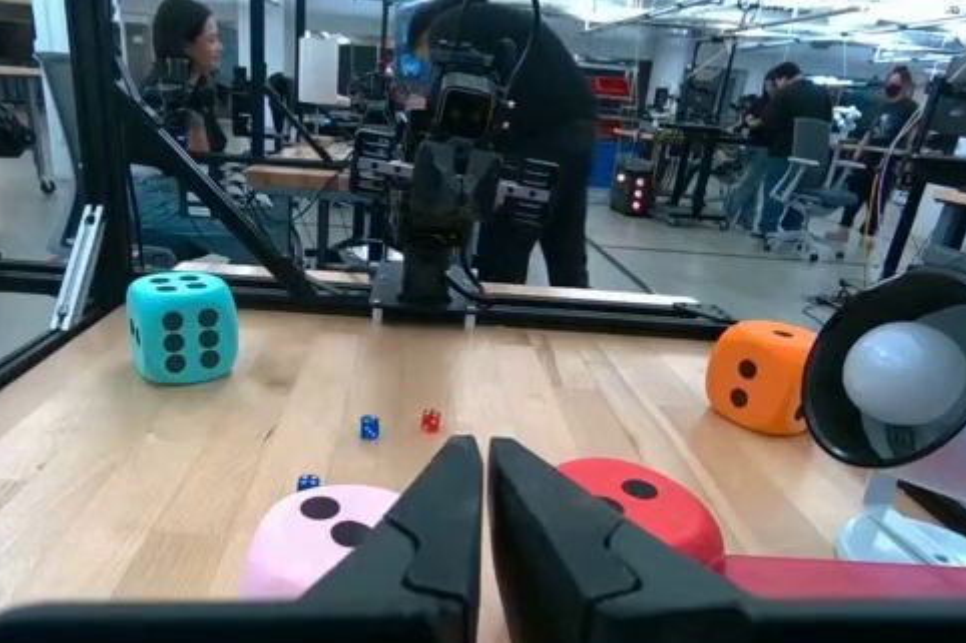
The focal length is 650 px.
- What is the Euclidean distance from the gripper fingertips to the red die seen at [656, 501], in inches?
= 8.7
